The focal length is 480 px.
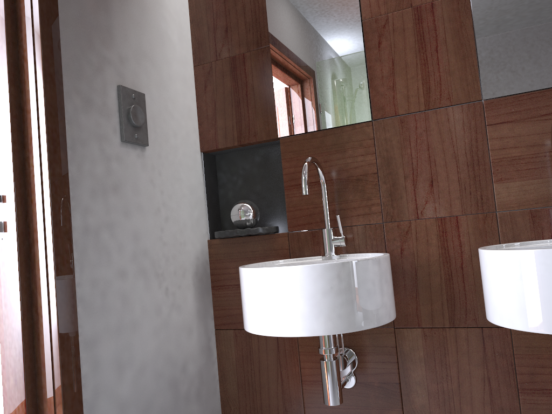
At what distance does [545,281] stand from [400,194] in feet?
1.83

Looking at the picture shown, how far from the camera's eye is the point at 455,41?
139 centimetres

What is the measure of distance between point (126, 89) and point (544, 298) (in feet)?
3.86

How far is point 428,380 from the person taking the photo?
4.57 ft

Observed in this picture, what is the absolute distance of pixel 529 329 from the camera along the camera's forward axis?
38.0 inches

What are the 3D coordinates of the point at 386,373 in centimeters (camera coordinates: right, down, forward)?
(33, 50, 144)

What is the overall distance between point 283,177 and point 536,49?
81 centimetres

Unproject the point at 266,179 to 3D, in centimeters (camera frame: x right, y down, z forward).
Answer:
(-3, -10, 175)

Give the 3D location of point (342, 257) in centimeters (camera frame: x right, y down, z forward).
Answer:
(21, 16, 149)

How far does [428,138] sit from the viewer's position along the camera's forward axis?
141cm

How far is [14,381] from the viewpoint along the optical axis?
1.10 metres

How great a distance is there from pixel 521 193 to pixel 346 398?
0.80m

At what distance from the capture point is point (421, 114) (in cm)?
142

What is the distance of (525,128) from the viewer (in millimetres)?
1308

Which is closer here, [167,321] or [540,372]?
[540,372]

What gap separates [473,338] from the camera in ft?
4.42

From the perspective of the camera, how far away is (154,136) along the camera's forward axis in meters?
1.50

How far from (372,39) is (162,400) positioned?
1.26 metres

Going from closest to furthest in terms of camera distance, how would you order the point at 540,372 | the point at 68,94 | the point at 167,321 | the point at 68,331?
1. the point at 68,331
2. the point at 68,94
3. the point at 540,372
4. the point at 167,321

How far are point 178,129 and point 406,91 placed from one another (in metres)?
0.75

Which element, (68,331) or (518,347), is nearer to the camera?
(68,331)

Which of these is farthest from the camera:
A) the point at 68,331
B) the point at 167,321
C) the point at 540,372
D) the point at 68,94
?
the point at 167,321

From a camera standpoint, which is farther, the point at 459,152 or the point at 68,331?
the point at 459,152
